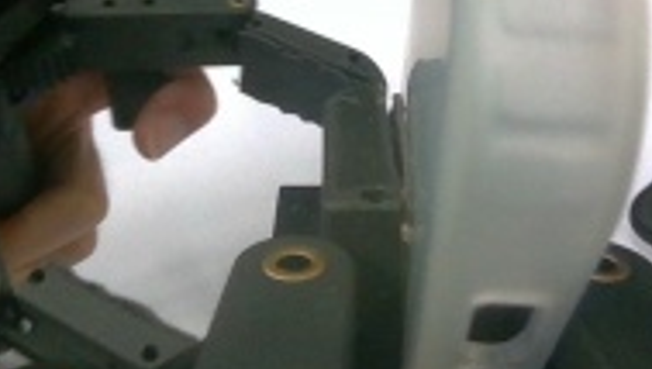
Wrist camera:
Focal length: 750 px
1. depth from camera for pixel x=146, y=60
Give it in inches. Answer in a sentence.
The picture puts pixel x=146, y=60 at a depth of 7.7 inches.
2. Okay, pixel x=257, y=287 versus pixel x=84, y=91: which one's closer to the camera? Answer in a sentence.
Of pixel x=257, y=287 and pixel x=84, y=91, the one in front from the camera's view is pixel x=257, y=287.
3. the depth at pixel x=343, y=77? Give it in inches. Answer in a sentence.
Measured from the camera, pixel x=343, y=77 is 7.5 inches away.
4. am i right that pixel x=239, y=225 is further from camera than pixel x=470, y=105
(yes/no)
Yes
